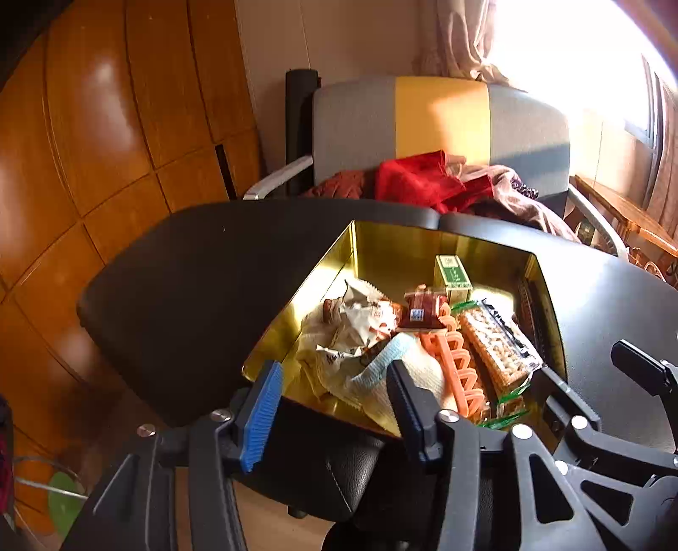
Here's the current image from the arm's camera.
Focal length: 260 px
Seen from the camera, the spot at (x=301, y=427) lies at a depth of 21.8 cm.
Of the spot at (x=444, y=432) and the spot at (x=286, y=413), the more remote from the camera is the spot at (x=286, y=413).
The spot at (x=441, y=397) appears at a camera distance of 16.2 cm.
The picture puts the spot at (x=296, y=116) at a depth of 102.3 cm.
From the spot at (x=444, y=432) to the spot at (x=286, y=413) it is 19.2 cm.
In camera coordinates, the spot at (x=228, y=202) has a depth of 70.7 cm.
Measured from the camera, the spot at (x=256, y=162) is 136.6 cm away.
